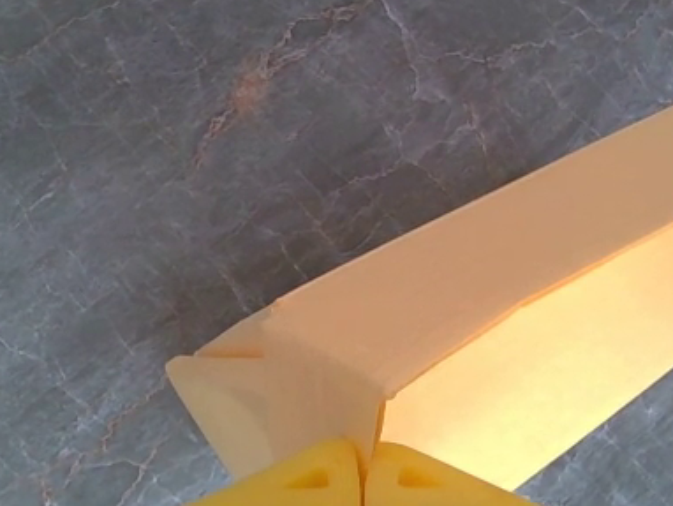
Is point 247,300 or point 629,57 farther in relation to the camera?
point 629,57

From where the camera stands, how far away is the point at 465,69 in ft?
0.84

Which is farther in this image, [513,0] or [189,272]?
[513,0]

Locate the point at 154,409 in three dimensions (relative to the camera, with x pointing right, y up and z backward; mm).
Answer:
(-56, -48, -218)

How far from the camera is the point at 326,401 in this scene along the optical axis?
0.10m

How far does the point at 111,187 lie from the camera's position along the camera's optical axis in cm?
21.6

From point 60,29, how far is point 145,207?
0.06 m

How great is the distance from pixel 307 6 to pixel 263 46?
0.074ft

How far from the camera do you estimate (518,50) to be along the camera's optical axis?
265 millimetres

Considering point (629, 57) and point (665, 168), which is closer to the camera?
point (665, 168)

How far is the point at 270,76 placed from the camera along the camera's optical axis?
0.767 ft

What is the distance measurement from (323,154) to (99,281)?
8.4 centimetres

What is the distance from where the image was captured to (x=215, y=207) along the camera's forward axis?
22.6cm

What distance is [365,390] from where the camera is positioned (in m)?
0.10

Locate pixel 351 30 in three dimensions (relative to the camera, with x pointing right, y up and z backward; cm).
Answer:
(0.5, 7.9, -24.3)

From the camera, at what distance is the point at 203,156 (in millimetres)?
226

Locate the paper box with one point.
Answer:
(502, 275)

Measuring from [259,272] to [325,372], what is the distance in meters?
0.13
